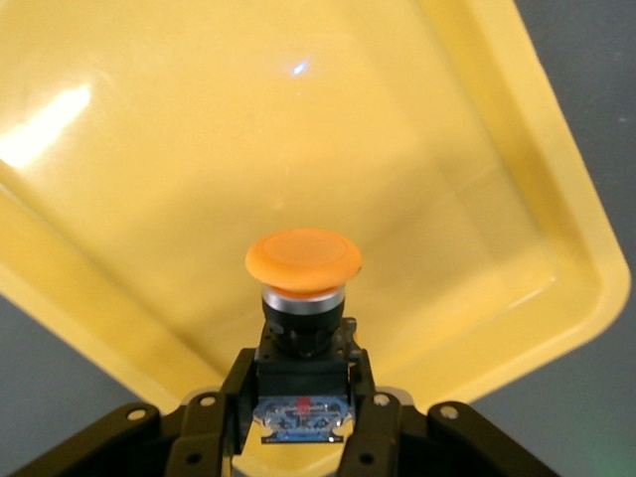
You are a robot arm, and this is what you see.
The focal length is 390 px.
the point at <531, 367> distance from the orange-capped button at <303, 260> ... 17 centimeters
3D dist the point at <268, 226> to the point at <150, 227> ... 6 centimeters
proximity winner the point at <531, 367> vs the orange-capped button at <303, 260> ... The orange-capped button at <303, 260>
